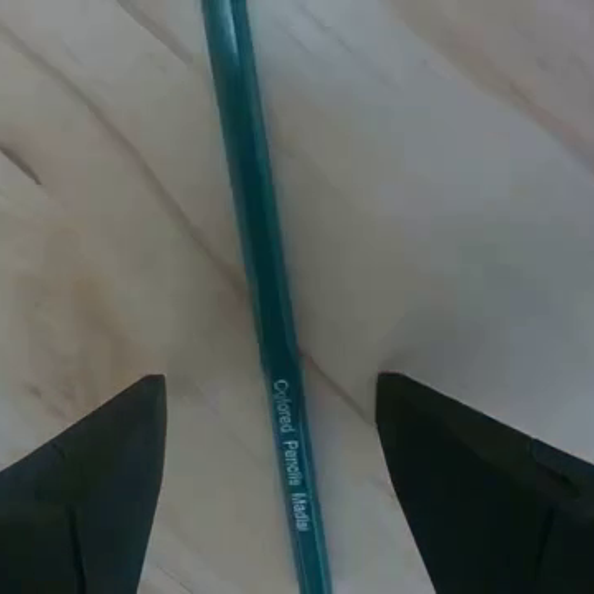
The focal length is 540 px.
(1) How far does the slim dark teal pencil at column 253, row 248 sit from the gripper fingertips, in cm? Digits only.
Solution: 3.0
